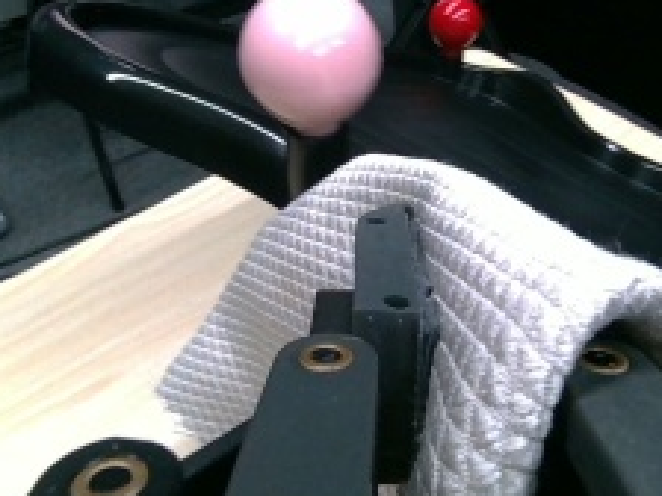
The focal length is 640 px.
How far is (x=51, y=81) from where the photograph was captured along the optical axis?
190 mm

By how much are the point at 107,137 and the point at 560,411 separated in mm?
1638

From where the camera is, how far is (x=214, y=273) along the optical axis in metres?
0.436

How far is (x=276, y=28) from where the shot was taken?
13.1 centimetres

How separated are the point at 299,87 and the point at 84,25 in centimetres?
12.3

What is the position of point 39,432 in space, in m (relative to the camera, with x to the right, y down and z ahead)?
(-0.157, 0.100, 0.361)

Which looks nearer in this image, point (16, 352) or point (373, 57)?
point (373, 57)

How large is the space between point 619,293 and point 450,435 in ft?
0.084

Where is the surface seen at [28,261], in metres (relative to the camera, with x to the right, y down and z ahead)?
(-0.599, 0.026, 1.314)

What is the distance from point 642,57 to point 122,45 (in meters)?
1.139

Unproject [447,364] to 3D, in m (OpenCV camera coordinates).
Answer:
(0.015, 0.015, 0.082)

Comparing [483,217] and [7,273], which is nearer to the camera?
[483,217]

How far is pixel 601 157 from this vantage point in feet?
1.143

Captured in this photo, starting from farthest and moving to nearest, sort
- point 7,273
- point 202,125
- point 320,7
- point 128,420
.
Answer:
point 7,273
point 128,420
point 202,125
point 320,7

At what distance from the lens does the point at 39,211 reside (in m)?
1.412

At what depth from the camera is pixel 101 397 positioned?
374mm

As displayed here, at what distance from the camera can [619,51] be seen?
116.1cm

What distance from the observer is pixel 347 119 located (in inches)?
5.53

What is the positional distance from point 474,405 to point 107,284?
39.3 centimetres

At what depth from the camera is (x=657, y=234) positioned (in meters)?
0.302

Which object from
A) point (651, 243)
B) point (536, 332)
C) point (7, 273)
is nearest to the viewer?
point (536, 332)

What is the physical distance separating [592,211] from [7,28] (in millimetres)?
1963

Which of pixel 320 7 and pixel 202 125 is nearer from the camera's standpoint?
pixel 320 7
